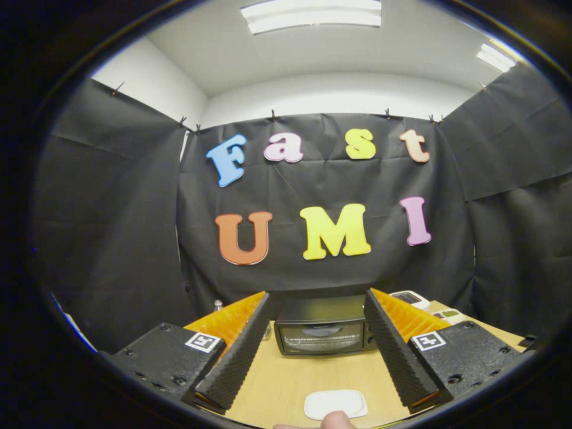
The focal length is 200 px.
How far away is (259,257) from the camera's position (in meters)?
0.96

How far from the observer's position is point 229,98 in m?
2.11

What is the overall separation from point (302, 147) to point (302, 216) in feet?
1.63

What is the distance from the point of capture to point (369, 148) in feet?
3.54

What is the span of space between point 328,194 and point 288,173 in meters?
0.26

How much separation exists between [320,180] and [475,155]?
1049mm

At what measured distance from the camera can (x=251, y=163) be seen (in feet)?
3.73

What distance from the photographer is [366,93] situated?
165.0 cm

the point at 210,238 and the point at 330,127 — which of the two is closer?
the point at 210,238

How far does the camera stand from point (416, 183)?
3.125ft

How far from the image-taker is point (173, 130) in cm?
109.4

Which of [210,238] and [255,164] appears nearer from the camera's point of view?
[210,238]

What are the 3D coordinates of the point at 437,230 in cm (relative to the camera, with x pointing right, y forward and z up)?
(85.0, 86.3, -9.6)

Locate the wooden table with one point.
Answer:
(289,381)

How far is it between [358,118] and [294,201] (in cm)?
85.2

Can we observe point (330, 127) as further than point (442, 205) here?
Yes

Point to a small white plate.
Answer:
[335, 403]

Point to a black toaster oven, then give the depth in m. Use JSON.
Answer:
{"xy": [320, 326], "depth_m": 0.464}

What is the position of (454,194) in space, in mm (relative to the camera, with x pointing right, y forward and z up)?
(1039, 880, 163)

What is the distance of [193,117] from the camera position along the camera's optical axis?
2.02m
